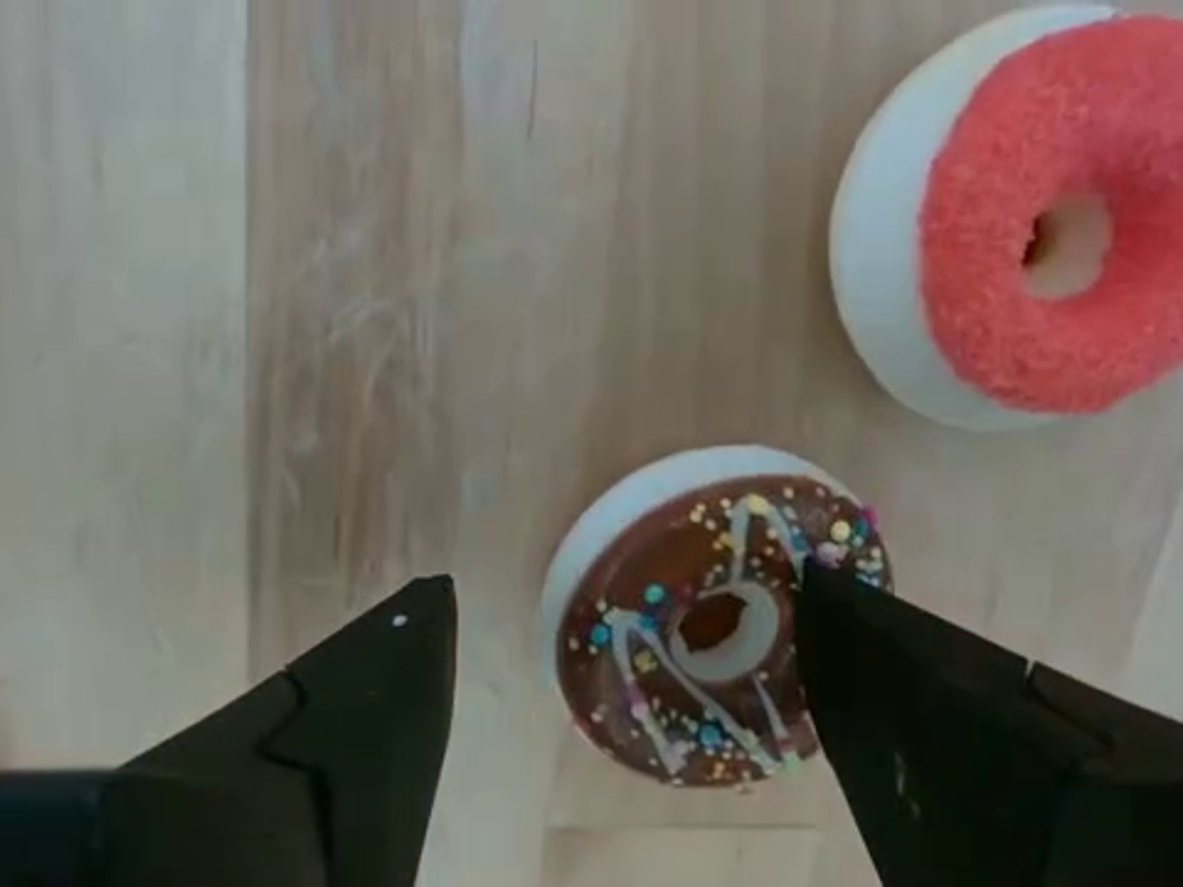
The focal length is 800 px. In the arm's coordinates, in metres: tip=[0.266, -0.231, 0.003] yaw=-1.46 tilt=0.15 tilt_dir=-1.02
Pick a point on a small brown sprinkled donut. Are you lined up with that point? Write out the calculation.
Small brown sprinkled donut: pixel (701, 646)
Going straight down, the gripper lands at: (619, 590)
Gap right in the image ≈ 0.012 m
Gap up in the image ≈ -0.010 m
Image right, in the arm's axes = (cos(yaw), sin(yaw)) = (cos(-1.46), sin(-1.46)) = (0.111, -0.994)
Image up, in the arm's axes = (-sin(yaw), cos(yaw)) = (0.994, 0.111)
Move = gap right × image right + gap up × image up = 0.012 × (0.111, -0.994) + (-0.010) × (0.994, 0.111) = (-0.009, -0.013) m
Goal = tip + move = (0.266, -0.231) + (-0.009, -0.013) = (0.257, -0.244) m
Length of the move = √((-0.009)² + (-0.013)²) = 0.016 m
Lined up (within 0.02 m)? 0.016 < 0.02, so yes
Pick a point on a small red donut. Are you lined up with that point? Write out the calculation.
Small red donut: pixel (1056, 210)
Going straight down, the gripper lands at: (619, 590)
Gap right in the image ≈ 0.057 m
Gap up in the image ≈ 0.050 m
Image right, in the arm's axes = (cos(yaw), sin(yaw)) = (cos(-1.46), sin(-1.46)) = (0.111, -0.994)
Image up, in the arm's axes = (-sin(yaw), cos(yaw)) = (0.994, 0.111)
Move = gap right × image right + gap up × image up = 0.057 × (0.111, -0.994) + 0.050 × (0.994, 0.111) = (0.056, -0.051) m
Goal = tip + move = (0.266, -0.231) + (0.056, -0.051) = (0.322, -0.282) m
Length of the move = √(0.056² + (-0.051)²) = 0.076 m
Lined up (within 0.02 m)? 0.076 ≥ 0.02, so no
